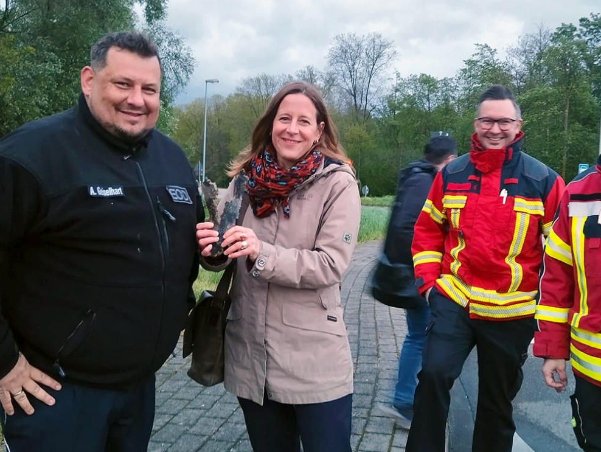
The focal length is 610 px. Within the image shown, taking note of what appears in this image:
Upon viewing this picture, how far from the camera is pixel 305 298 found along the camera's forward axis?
8.25 ft

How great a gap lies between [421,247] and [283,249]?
136 cm

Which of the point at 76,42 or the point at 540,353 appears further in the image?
the point at 76,42

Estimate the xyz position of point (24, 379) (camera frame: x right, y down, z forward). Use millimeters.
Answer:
(-923, 515, 2094)

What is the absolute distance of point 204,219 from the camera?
2670 millimetres

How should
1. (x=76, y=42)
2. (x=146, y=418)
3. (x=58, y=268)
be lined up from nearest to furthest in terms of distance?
(x=58, y=268), (x=146, y=418), (x=76, y=42)

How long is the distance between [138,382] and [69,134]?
0.96 m

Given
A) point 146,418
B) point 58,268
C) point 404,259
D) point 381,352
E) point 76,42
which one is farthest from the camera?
point 76,42

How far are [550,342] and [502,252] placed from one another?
540mm

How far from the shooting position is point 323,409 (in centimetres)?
247

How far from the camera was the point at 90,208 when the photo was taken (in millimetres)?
2107

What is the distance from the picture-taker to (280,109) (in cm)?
263

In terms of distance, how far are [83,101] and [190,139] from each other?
56.9 meters

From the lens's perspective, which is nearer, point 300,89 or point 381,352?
point 300,89

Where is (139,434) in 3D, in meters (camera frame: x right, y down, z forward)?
(-0.64, 0.83, 2.48)

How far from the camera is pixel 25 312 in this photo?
2117 mm

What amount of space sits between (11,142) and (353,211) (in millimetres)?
1313

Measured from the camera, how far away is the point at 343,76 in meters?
49.0

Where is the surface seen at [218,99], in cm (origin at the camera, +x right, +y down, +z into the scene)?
(-805, -1247, 6041)

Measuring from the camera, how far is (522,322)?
3.19m

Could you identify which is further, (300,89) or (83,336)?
(300,89)

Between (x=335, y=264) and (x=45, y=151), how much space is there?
1137mm

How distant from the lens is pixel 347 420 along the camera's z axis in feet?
8.31
